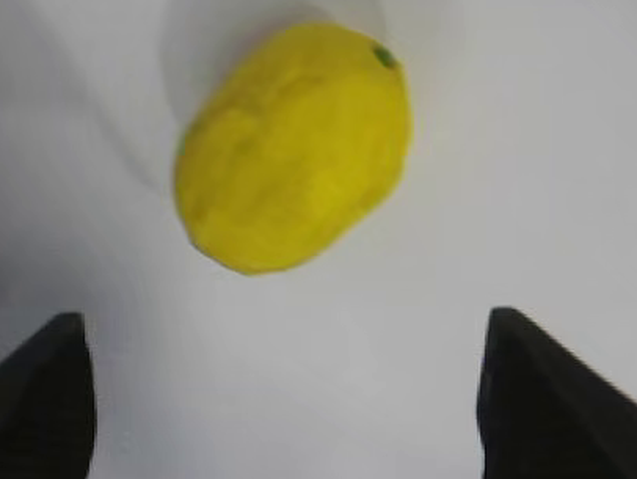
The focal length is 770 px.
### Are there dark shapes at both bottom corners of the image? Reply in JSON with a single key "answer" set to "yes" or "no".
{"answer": "yes"}

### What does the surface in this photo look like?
It is a plain, pale grey-white surface with soft shadows on it.

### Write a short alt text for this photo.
A blurry, rounded yellow object like a lemon lies between two dark gripper fingers.

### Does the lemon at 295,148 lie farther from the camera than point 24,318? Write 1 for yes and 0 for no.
0

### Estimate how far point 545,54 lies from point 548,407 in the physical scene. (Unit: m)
0.116 metres

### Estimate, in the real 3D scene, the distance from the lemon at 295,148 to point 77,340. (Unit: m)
0.071 metres

